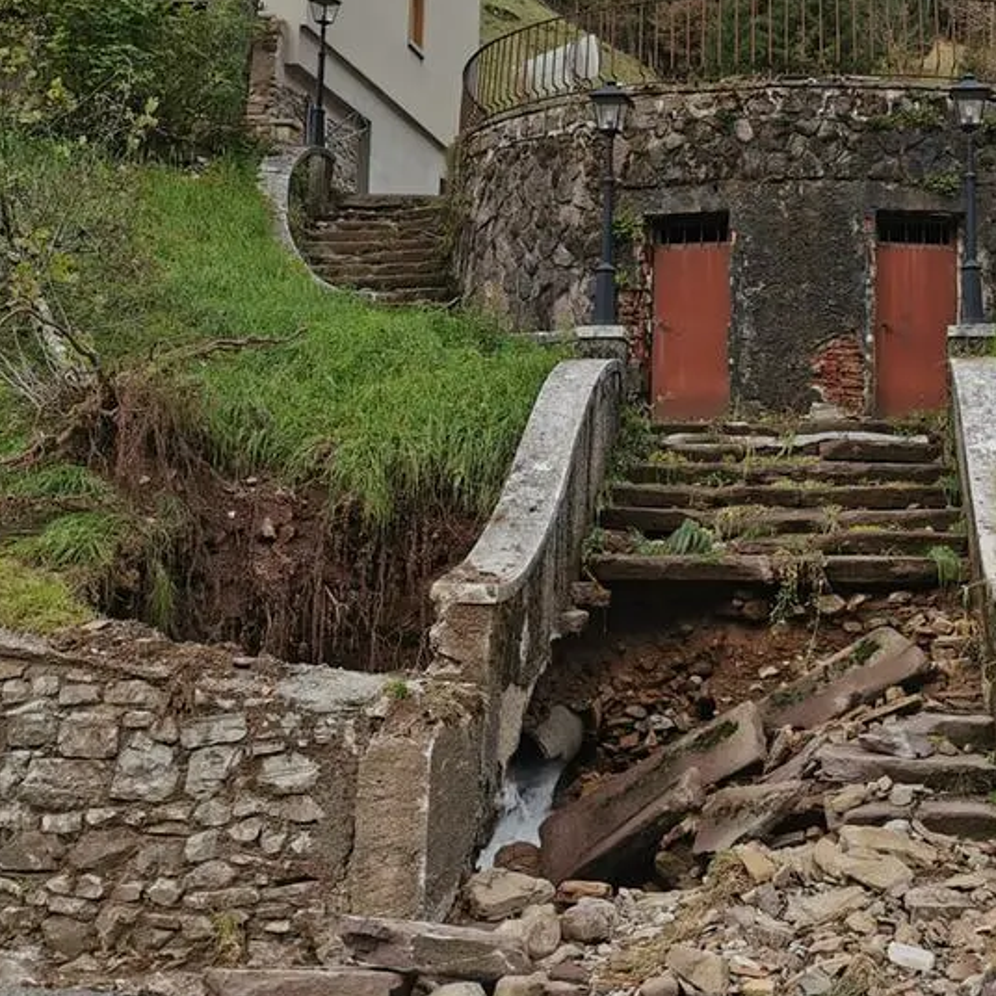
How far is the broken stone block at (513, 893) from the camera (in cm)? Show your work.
Edge pixels: (463, 906), (550, 884)
Real size ≈ 38.3 cm
Size in pixels = sqrt((550 - 463)^2 + (906 - 884)^2) = 90 px
Focal length ≈ 1570 px
Distance = focal length * real size / size in pixels = 1570 * 38.3 / 90 = 668.1 cm
